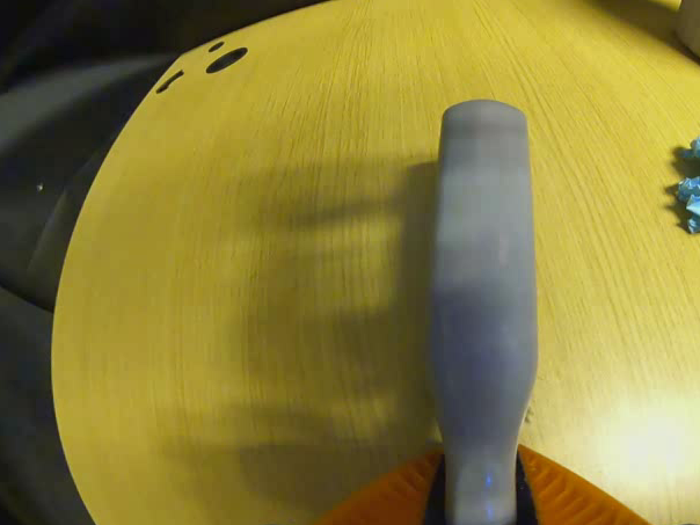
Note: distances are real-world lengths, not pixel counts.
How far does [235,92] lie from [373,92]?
143 mm

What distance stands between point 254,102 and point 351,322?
8.90 inches

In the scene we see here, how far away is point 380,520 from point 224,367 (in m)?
0.124

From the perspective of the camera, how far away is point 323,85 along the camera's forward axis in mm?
259

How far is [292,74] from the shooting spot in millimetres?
280

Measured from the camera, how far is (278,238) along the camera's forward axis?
0.674 feet

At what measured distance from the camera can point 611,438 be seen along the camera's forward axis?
0.356 feet

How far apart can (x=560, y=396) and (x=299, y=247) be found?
0.496 ft

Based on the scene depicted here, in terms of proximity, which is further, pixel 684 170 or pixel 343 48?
pixel 343 48

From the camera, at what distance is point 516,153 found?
12.5 cm

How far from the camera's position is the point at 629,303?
0.129 meters

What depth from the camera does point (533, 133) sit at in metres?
0.183

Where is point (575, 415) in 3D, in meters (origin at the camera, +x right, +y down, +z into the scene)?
(0.088, 0.073, 0.119)

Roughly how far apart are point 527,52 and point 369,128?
5.61 inches

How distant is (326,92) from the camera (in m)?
0.253

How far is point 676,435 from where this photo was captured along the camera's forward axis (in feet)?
0.315

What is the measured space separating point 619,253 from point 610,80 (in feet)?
0.529

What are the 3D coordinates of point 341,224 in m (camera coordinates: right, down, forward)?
(-0.005, -0.023, 0.195)

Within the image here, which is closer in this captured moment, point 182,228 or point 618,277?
point 618,277

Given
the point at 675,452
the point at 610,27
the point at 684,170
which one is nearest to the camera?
the point at 675,452

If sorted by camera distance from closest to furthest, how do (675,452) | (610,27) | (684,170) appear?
(675,452) < (684,170) < (610,27)

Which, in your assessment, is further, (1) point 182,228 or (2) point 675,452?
(1) point 182,228

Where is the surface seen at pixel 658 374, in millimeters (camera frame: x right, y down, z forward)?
(129, 56, 111)
